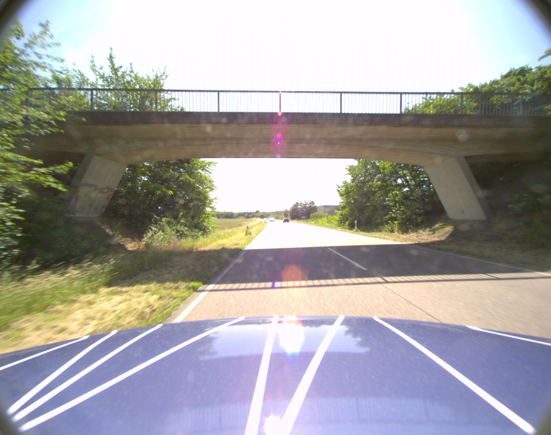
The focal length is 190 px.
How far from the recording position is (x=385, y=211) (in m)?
18.2

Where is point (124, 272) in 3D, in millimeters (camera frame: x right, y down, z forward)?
(-4031, 1392, 5123)

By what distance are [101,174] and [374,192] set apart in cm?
2160

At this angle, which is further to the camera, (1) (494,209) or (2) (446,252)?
(1) (494,209)

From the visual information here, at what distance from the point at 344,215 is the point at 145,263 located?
82.8 feet

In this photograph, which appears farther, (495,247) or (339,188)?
(339,188)

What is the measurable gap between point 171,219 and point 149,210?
1.51 meters

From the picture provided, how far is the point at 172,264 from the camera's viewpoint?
7058 millimetres

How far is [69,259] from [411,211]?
18269 millimetres

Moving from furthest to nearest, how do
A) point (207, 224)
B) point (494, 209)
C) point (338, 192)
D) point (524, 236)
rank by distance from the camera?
point (338, 192), point (207, 224), point (494, 209), point (524, 236)

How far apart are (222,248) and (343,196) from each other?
19.7 meters

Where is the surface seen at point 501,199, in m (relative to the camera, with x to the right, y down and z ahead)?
(12.23, -1.07, 10.53)

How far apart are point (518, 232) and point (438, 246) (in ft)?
8.46

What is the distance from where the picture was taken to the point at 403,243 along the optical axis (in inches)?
430

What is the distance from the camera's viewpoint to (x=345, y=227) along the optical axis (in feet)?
85.2

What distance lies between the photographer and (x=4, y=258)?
4.74 m

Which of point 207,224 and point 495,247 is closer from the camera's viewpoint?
point 495,247

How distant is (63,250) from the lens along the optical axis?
18.7 ft

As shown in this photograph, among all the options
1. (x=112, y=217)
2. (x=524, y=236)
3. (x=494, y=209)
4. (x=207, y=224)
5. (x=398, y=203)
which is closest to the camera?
(x=524, y=236)

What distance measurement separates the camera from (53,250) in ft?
19.2

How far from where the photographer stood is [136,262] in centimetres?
553

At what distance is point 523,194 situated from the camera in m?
9.84

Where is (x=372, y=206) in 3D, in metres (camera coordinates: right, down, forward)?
(9.53, -1.30, 19.23)
